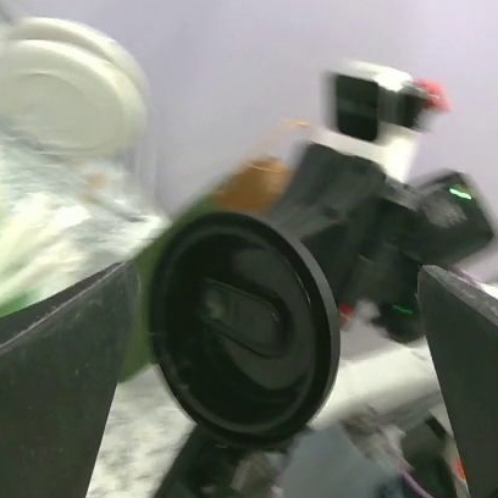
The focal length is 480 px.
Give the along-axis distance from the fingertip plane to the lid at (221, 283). Ignoring sideways offset, the lid at (221, 283) is ahead of the fingertips along the approach axis by 4.4 cm.
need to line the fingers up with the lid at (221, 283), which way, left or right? To bring the tool in line with the lid at (221, 283), nudge it left.
